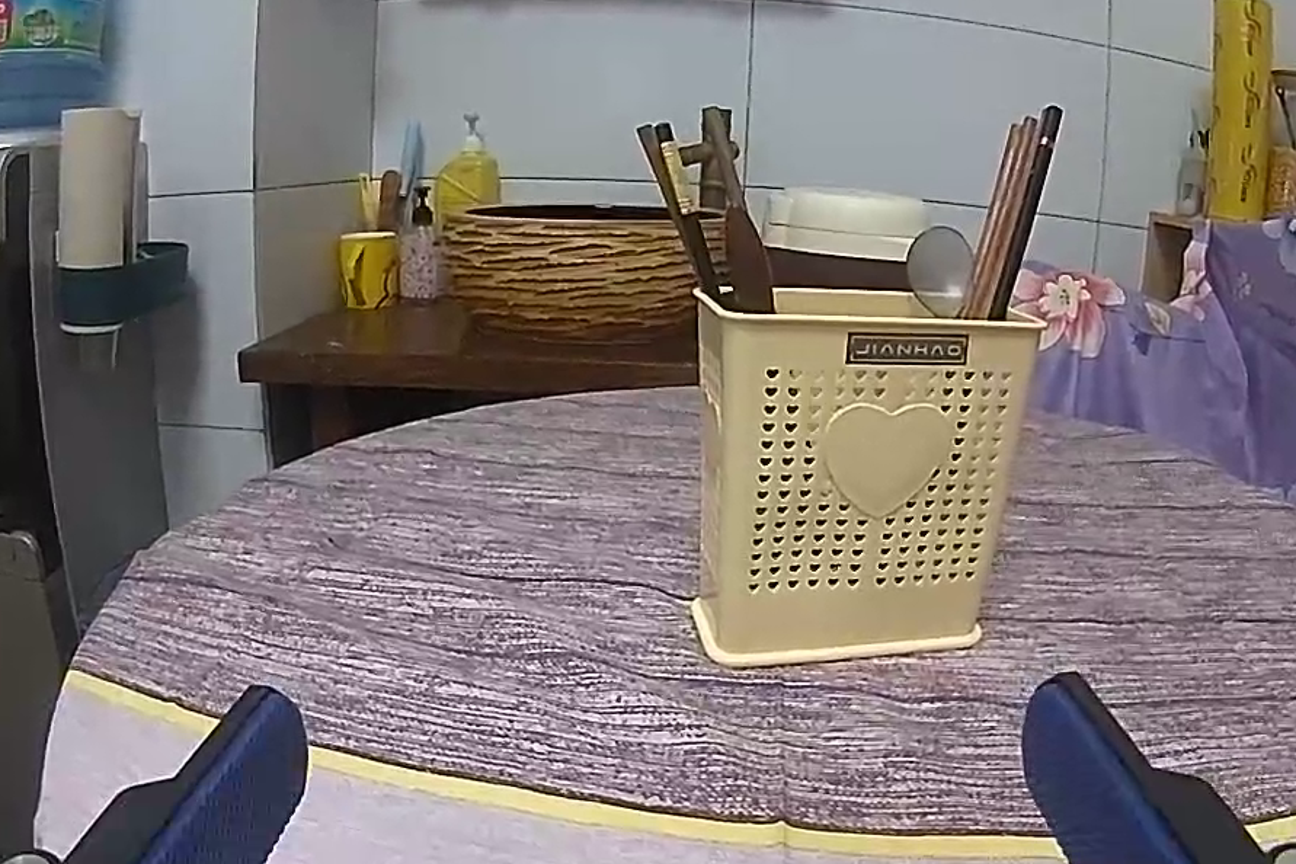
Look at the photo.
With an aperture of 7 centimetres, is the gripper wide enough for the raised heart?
Yes.
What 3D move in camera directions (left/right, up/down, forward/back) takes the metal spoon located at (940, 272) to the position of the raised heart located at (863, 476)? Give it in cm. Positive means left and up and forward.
4.7, -9.2, -3.9
